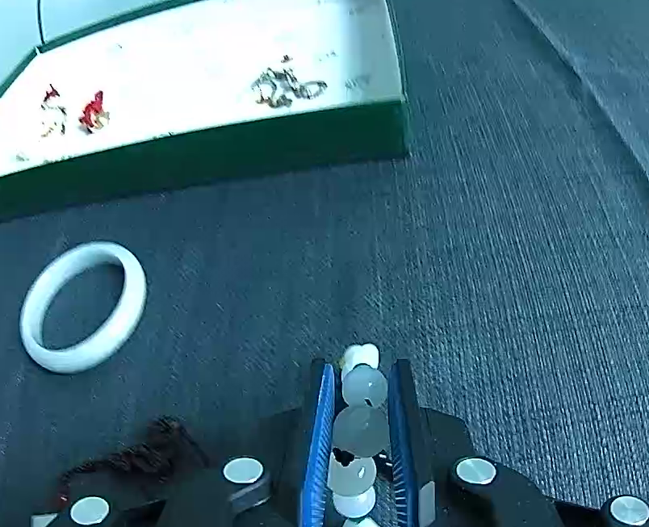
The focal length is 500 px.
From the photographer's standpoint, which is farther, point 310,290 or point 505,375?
point 310,290

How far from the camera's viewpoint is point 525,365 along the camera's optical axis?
164 mm

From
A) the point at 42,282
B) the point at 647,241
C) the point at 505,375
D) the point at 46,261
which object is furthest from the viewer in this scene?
the point at 46,261

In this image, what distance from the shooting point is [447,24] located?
322 millimetres

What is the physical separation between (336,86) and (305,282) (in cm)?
14.3

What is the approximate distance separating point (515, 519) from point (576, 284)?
0.142 m

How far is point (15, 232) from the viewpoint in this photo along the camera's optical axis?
0.269 metres

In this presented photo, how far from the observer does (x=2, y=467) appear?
0.171m

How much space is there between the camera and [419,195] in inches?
8.77

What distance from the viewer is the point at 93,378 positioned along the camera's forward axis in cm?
19.3

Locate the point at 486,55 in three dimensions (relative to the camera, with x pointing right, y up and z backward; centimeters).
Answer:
(10.3, 13.5, -29.0)

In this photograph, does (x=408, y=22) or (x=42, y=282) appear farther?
(x=408, y=22)

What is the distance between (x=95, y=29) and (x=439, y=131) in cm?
33.6

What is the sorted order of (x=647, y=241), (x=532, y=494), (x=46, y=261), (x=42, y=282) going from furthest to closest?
(x=46, y=261) → (x=42, y=282) → (x=647, y=241) → (x=532, y=494)

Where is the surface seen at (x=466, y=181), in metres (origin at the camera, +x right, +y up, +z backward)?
(0.066, 0.038, -0.223)

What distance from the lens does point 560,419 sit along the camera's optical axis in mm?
149

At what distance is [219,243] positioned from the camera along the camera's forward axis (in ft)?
0.746

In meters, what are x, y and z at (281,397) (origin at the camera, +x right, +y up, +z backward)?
(-0.016, -0.048, -0.174)

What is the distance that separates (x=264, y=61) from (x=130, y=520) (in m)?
0.316

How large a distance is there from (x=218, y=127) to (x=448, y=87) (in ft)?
0.450

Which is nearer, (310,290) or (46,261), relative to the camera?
(310,290)

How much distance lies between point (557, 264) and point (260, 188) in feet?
0.474

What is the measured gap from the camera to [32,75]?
387mm
